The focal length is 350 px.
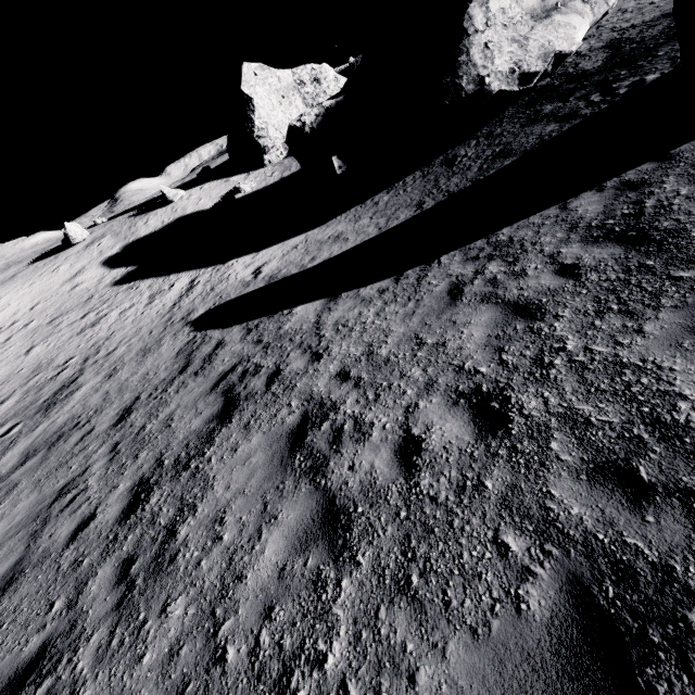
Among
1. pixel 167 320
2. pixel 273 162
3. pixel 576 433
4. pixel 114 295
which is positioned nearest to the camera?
pixel 576 433

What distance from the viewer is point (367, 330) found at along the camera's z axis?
24.0ft

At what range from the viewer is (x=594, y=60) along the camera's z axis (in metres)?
15.6

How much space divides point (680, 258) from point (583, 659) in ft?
16.3

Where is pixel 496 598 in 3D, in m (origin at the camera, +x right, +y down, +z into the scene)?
(1.10, 1.86, 2.57)

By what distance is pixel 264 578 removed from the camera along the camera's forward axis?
3627 mm

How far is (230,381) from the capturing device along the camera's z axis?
326 inches

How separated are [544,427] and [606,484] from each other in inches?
30.9

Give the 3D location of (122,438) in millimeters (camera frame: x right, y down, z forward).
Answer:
(-5304, 2134, 8180)

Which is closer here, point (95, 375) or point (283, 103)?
point (95, 375)

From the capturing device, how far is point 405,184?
16.8 m

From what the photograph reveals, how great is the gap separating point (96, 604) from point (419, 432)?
4600 millimetres

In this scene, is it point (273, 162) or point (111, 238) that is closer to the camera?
point (111, 238)

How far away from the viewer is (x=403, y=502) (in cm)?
363

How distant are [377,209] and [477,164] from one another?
4538mm

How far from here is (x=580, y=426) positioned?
3373 millimetres

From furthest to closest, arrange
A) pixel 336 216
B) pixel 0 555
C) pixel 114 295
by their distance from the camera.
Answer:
pixel 114 295
pixel 336 216
pixel 0 555

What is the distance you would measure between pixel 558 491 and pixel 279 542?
9.52 feet

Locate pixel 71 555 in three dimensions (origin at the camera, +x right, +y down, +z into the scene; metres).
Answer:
(-4.30, 3.23, 5.40)

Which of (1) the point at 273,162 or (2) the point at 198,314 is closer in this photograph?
(2) the point at 198,314

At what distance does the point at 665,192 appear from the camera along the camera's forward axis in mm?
6074

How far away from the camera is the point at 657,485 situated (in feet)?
8.73

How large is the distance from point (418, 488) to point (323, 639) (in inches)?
61.2
